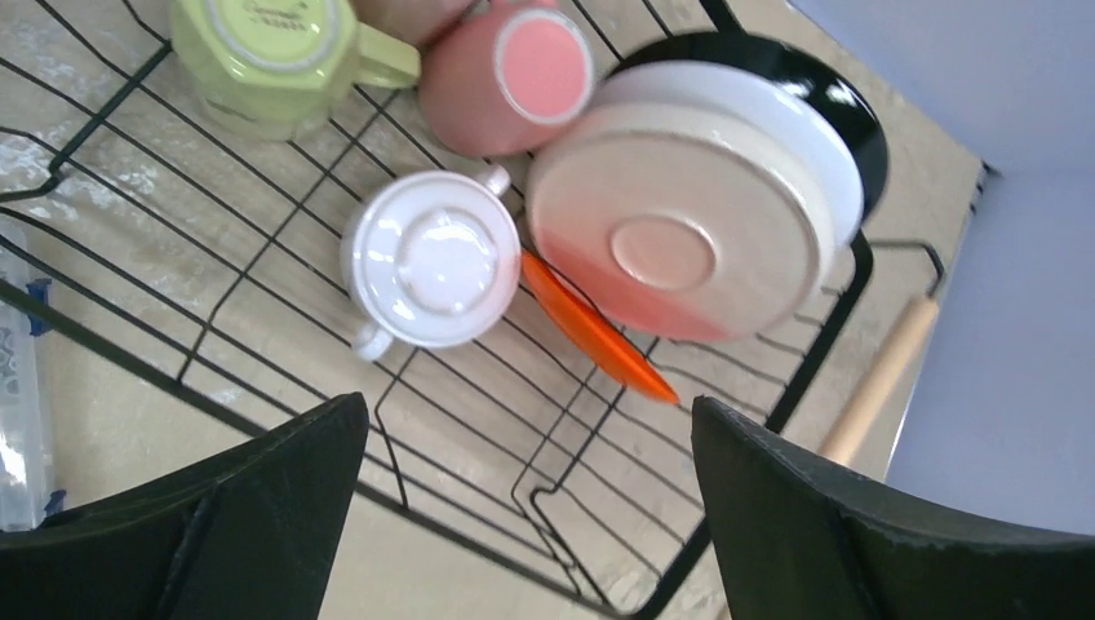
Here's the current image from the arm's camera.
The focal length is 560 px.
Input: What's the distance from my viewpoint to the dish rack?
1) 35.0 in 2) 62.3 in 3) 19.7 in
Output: 3
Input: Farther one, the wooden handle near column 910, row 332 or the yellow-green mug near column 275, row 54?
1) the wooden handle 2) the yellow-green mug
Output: 1
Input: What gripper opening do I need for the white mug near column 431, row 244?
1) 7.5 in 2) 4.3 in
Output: 2
